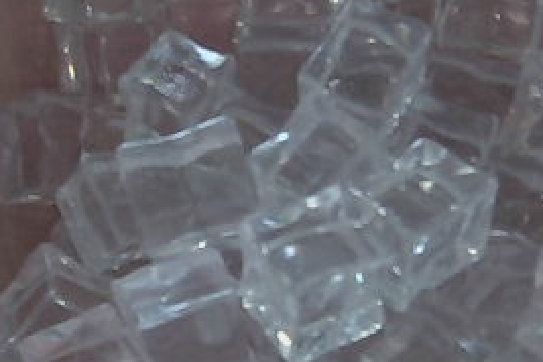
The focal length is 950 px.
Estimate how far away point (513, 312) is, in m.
0.179
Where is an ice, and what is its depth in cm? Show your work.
Pixel: (177, 302)
Opposite edges: (137, 344), (243, 316)
Apparent span = √((243 - 137)² + (344 - 316)²) = 110 px
Actual span ≈ 2.1 cm
Distance = focal length × actual span / apparent span = 950 × 2.1 / 110 = 18.1 cm
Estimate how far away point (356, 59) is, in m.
0.204
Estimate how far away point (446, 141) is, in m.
0.200
